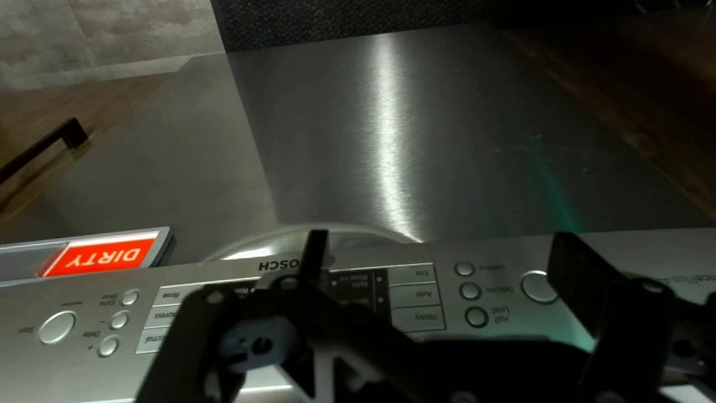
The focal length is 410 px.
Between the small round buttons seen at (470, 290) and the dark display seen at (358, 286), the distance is 67mm.
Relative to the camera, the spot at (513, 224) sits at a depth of 306mm.
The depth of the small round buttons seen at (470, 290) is 244mm.
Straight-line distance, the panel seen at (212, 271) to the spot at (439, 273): 151mm.
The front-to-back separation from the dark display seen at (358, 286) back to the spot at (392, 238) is 53mm.
